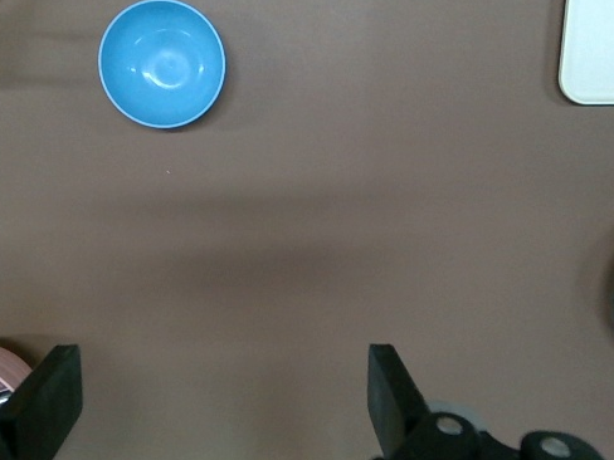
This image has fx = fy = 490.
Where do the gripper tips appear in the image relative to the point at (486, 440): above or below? above
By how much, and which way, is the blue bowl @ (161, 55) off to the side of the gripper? 9.7 centimetres to the left
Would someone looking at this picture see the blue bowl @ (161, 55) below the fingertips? no
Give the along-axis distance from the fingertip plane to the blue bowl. 39.6 centimetres
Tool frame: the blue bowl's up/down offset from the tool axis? 15.8 centimetres up
